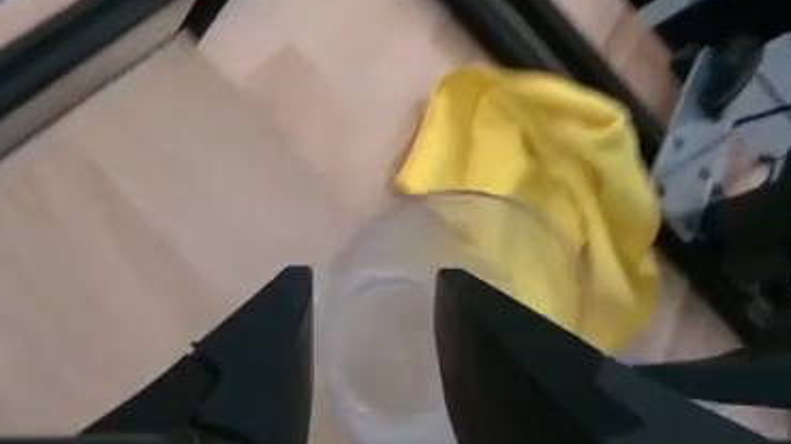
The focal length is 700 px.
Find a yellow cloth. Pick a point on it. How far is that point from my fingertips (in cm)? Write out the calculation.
Where the fingertips would meet: pixel (378, 297), depth ≈ 11.0 cm
Yellow cloth: pixel (524, 137), depth ≈ 39.0 cm
Forward = object depth - fingertip depth = 39.0 - 11.0 = 28.0 cm
Right of the fingertips ≈ 10.9 cm
Down from the fingertips ≈ -4.1 cm
Distance = √(forward² + right² + down²) = √(28.0² + 10.9² + (-4.1)²) = 30.3 cm
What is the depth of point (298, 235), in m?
0.29
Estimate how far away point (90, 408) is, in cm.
22.7
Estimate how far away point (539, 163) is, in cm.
38.8
